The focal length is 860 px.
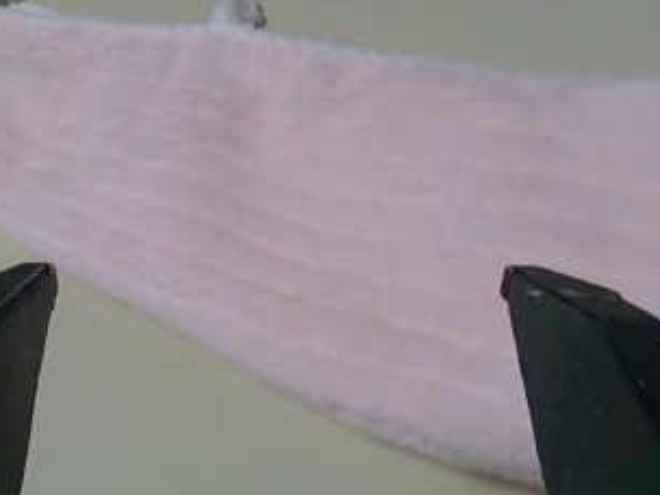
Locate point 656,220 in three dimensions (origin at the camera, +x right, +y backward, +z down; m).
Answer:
(0.079, -0.227, -0.007)

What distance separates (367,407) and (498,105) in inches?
4.21

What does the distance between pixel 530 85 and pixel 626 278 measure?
79 mm

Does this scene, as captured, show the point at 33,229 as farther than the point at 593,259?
Yes

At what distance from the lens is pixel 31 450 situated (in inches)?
10.28

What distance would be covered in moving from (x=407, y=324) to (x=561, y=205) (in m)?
0.052

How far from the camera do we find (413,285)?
24.4cm

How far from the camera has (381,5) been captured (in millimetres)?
335

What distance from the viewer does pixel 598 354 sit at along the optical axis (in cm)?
10.4

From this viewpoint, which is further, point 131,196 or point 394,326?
point 131,196

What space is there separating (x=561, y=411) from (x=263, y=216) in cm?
18.2

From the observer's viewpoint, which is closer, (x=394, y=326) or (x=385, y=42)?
(x=394, y=326)

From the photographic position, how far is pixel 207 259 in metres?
0.281

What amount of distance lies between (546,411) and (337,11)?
0.256m

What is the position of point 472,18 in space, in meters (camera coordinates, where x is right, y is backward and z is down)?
(0.048, -0.307, -0.079)

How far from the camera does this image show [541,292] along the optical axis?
12.0cm

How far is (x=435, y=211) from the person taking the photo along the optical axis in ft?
0.846

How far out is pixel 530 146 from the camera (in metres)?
0.259

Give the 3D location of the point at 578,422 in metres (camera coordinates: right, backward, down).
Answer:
(0.029, -0.107, 0.020)

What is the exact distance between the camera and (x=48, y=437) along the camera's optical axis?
10.32 inches
